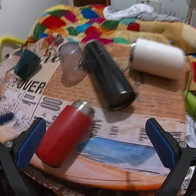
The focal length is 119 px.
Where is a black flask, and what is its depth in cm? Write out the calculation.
Position in the image: (108, 74)
Endpoints: (96, 82), (118, 67)
Size in the image = sqrt((118 - 96)^2 + (82 - 67)^2) = 27 px
Physical size: about 5.6 cm
Depth = focal length * physical size / size in the image = 119 * 5.6 / 27 = 24.7 cm
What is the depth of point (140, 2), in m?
1.305
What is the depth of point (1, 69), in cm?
48.4
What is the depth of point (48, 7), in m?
1.699
